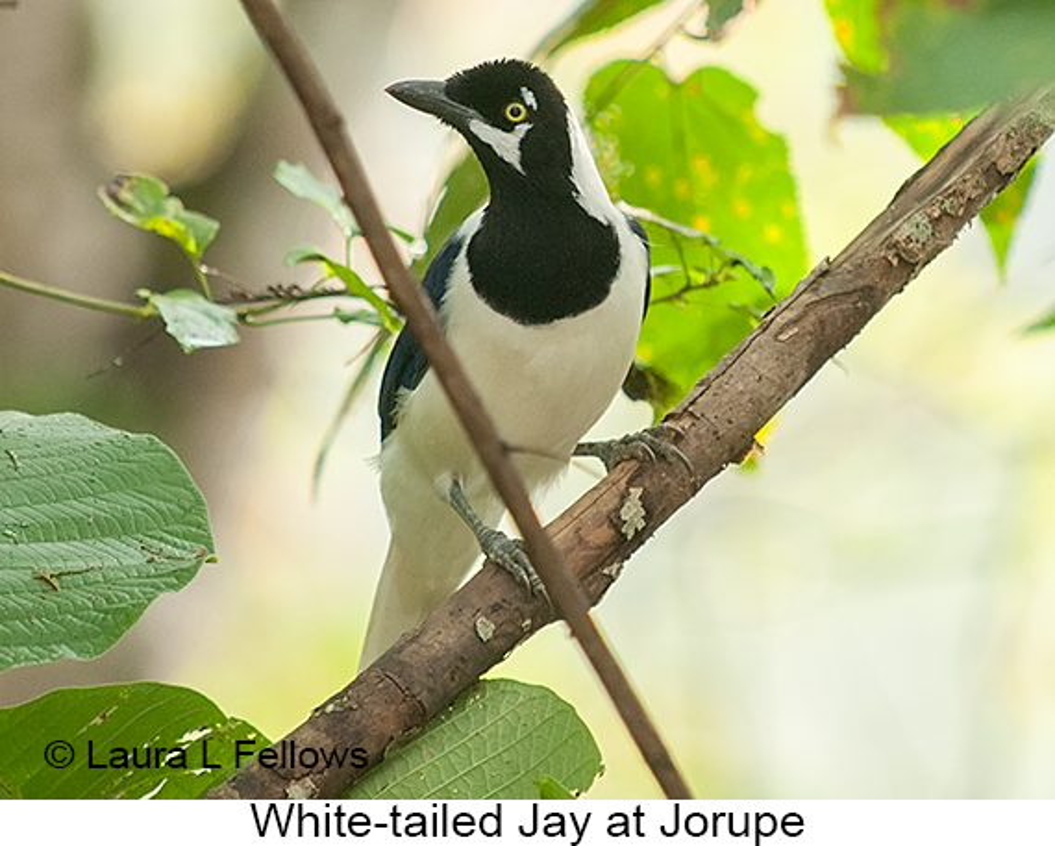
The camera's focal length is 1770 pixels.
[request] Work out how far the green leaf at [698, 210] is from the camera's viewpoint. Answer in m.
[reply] 0.518 m
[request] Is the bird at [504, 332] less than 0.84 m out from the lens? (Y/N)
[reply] Y
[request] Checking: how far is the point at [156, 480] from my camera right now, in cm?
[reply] 38.8 cm
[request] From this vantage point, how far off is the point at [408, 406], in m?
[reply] 0.617 m
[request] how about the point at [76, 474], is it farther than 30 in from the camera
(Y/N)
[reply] N
